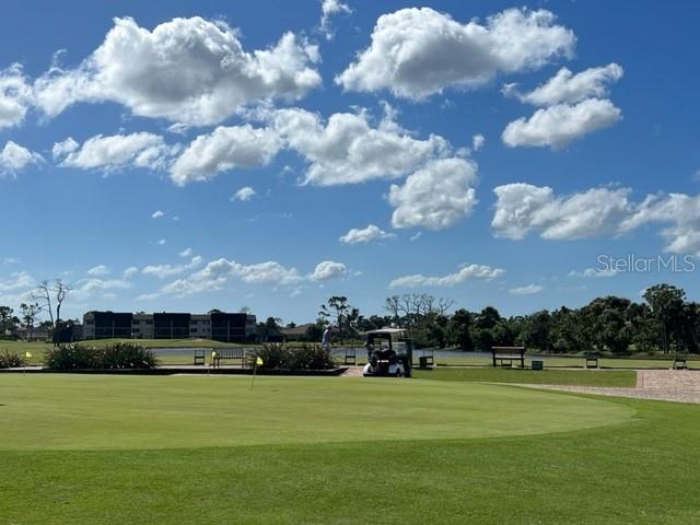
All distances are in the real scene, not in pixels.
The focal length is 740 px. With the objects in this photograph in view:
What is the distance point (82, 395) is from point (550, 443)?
40.6 feet

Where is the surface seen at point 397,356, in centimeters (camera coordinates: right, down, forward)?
(234, 459, 3631)

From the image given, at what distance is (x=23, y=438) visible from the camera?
35.2 feet

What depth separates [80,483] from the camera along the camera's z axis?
25.9 feet

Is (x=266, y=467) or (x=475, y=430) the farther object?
(x=475, y=430)

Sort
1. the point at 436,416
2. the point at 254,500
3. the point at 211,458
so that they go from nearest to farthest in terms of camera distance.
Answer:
the point at 254,500, the point at 211,458, the point at 436,416

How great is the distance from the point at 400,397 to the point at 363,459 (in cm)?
1018

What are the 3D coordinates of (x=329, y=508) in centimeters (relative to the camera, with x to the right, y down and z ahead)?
(-20, 247, 745)

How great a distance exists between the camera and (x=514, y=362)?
184 ft

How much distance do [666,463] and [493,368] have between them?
3549 centimetres

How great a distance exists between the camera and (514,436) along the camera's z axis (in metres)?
12.0

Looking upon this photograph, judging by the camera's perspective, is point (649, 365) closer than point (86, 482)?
No

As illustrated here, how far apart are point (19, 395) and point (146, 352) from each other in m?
21.2

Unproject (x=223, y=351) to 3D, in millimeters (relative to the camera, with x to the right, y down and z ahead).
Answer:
(-10201, 7198, 59719)

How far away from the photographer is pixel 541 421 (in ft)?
47.8

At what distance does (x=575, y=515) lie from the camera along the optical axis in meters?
7.67

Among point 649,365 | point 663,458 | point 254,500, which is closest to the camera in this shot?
point 254,500

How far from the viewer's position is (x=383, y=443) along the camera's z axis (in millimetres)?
10664

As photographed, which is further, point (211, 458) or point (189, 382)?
point (189, 382)

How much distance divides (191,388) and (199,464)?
1377 cm

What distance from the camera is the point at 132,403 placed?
55.0ft

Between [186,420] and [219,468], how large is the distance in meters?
4.89

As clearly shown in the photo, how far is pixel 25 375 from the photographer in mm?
31078
